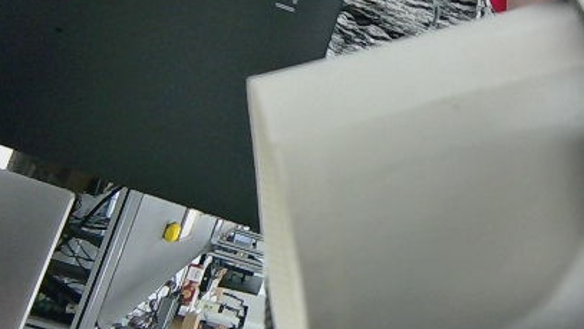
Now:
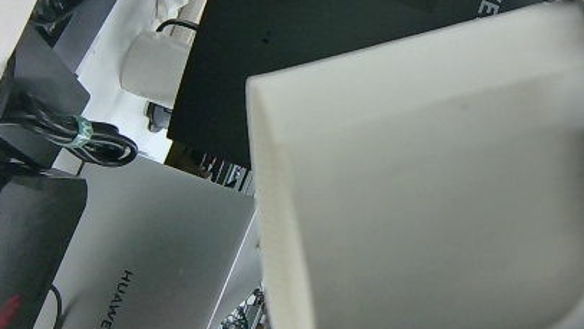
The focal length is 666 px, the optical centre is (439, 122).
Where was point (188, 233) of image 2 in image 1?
[0, 229]
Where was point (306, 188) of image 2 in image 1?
moved
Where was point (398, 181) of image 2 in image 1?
moved
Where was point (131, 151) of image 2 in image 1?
out of view
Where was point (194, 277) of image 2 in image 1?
[6, 275]
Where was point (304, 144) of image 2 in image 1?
moved
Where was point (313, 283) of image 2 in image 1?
moved
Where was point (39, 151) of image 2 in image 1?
out of view
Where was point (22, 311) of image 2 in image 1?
out of view
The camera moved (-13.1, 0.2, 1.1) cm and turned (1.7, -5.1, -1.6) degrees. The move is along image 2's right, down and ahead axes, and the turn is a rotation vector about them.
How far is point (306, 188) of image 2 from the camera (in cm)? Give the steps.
Same point in image 1: it moved, so can't triangulate
Depth ≈ 8.9 cm
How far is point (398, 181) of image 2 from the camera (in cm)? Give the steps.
Same point in image 1: it moved, so can't triangulate
Depth ≈ 9.0 cm
